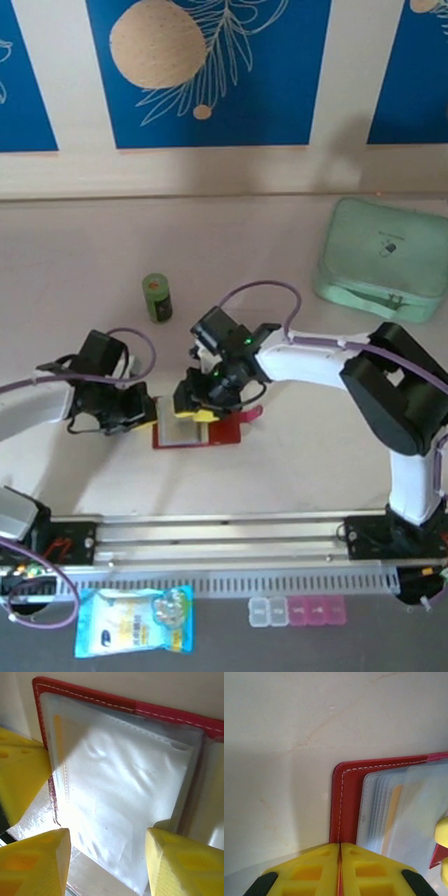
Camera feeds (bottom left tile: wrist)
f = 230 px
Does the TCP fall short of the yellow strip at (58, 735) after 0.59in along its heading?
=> Yep
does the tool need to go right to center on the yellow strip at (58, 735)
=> Nope
